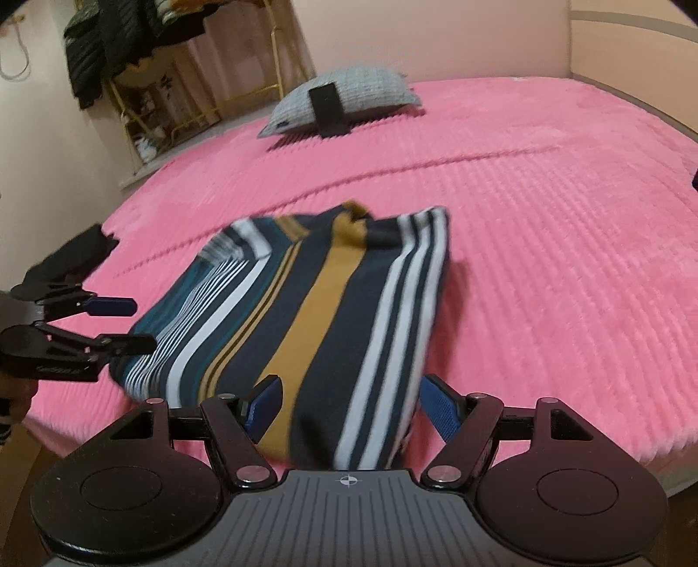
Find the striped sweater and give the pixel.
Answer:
[306,305]

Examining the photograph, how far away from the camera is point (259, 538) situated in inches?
1.73

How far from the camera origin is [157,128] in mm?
2071

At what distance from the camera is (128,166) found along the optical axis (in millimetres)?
1893

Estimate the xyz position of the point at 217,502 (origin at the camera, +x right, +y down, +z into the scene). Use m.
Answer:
(-0.024, 0.037, 0.049)

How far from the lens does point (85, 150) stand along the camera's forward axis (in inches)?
59.89

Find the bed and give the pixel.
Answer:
(545, 262)

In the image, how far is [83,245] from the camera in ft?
2.162

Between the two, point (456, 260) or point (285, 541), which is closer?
point (285, 541)

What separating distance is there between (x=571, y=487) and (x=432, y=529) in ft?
0.101

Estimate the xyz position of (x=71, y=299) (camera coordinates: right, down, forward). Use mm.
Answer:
(-225, -2, 198)

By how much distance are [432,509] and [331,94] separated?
2.876 ft

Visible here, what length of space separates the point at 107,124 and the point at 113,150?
8.40 inches

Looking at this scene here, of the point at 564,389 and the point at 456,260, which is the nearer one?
the point at 564,389

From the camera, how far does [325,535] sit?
46mm

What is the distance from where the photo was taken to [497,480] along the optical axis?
53 millimetres

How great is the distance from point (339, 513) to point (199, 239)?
574 millimetres

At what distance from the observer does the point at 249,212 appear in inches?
21.67
